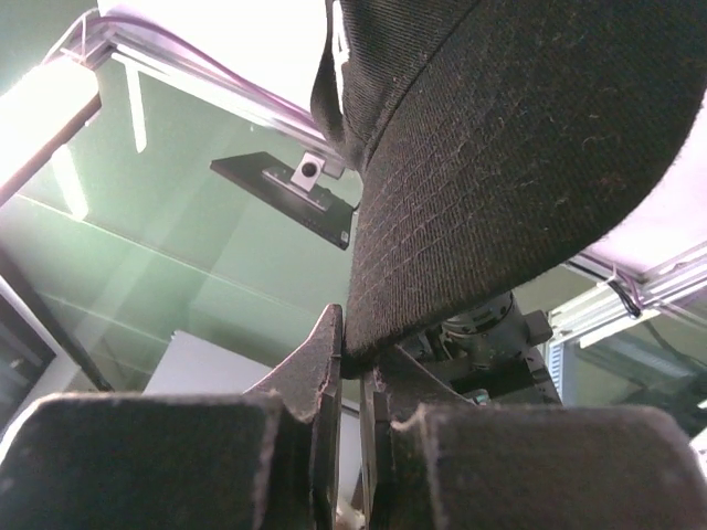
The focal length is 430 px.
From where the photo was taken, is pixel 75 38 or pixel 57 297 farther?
pixel 57 297

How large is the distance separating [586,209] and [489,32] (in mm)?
53

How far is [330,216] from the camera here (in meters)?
0.655

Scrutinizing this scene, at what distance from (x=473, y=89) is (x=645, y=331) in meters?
0.896

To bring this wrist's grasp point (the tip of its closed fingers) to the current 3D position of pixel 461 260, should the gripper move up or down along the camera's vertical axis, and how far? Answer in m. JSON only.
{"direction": "up", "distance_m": 0.018}

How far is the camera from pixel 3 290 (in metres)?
2.038

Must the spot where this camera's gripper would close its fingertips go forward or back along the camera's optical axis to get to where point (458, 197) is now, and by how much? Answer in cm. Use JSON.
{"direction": "back", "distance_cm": 5.4}

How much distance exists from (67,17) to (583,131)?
1.021m

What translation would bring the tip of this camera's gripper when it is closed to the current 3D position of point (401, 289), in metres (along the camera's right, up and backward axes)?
(0.012, 0.011, 0.048)

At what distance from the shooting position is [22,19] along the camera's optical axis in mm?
833

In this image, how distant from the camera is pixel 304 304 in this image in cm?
155.9

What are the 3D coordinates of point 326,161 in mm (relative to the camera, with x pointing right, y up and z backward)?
(-48, 162, -681)

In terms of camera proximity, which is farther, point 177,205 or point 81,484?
point 177,205

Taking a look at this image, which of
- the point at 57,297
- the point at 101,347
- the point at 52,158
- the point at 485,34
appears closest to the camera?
the point at 485,34

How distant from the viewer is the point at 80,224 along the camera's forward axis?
150.2 centimetres

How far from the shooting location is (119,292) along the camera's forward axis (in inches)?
72.95

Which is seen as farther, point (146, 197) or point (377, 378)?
point (146, 197)

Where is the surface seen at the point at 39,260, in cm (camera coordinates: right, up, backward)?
(-135.9, 2.0, -182.6)

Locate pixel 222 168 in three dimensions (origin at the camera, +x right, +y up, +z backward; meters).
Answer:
(-0.174, 0.125, -0.557)

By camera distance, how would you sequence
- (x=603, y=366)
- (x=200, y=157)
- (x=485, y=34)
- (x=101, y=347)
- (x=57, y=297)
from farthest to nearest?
(x=101, y=347) > (x=57, y=297) > (x=200, y=157) > (x=603, y=366) > (x=485, y=34)

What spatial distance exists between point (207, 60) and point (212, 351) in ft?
5.041

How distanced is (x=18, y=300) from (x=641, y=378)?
259.7 centimetres

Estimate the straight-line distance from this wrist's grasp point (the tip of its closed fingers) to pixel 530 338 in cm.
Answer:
22.0

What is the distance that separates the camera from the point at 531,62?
8.9 cm

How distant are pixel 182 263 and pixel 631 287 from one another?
1.345 meters

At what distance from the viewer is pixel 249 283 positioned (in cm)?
153.0

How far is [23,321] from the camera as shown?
239.6 centimetres
